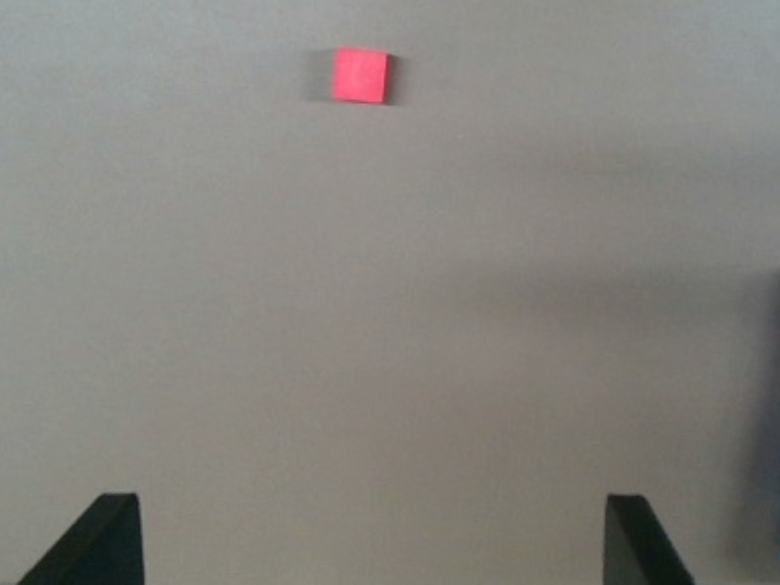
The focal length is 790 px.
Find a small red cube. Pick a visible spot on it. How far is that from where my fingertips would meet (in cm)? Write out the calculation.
Where the fingertips would meet: at (375, 546), depth ~ 16.4 cm
Small red cube: at (358, 68), depth ~ 54.0 cm
Forward = object depth - fingertip depth = 54.0 - 16.4 = 37.6 cm
Right of the fingertips ~ -3.5 cm
Down from the fingertips ~ -18.6 cm
Total distance = sqrt(forward**2 + right**2 + down**2) = sqrt(37.6**2 + (-3.5)**2 + (-18.6)**2) = 42.1 cm
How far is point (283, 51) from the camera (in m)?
0.571
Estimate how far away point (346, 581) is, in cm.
67.0
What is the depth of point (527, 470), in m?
0.645
